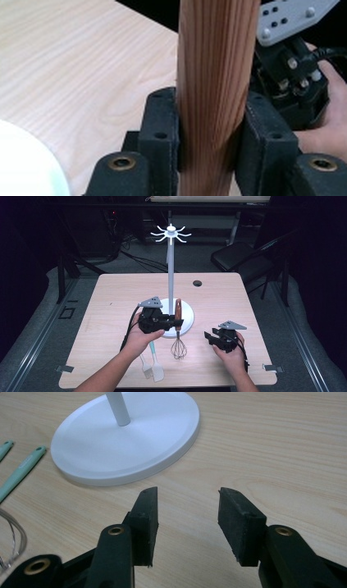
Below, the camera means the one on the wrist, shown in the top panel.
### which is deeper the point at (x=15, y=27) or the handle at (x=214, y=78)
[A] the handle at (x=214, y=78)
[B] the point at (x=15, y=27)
B

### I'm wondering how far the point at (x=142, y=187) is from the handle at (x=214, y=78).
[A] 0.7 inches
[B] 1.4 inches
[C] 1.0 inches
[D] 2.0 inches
B

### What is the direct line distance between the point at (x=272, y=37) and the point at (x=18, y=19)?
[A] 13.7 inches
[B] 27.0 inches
A

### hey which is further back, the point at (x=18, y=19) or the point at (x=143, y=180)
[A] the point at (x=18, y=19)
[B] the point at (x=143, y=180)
A

